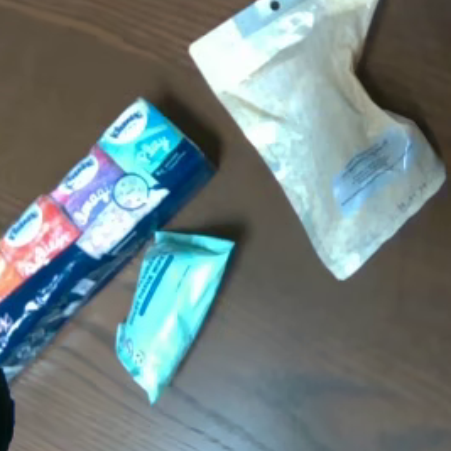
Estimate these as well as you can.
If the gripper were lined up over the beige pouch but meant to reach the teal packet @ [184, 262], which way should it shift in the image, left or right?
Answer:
Left
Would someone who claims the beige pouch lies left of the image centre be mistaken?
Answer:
Yes
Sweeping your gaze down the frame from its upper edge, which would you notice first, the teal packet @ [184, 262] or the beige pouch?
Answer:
The beige pouch
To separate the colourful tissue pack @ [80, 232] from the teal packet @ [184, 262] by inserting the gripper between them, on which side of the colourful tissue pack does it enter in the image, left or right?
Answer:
Right
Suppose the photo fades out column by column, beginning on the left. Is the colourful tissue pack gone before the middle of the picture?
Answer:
Yes
